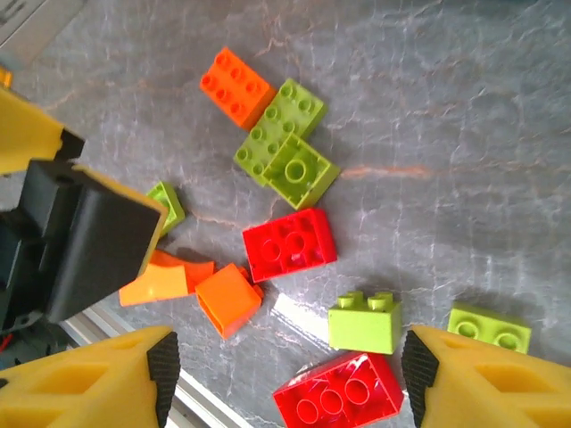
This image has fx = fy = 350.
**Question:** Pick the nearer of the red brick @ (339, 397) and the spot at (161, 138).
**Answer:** red brick @ (339, 397)

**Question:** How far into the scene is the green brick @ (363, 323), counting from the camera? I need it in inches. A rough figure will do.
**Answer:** 7

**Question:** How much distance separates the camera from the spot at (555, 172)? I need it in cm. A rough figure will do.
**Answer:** 16

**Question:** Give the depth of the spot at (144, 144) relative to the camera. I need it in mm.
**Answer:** 285

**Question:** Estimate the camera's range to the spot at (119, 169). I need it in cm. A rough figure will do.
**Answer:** 30

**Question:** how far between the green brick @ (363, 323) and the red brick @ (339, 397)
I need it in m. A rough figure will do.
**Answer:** 0.05

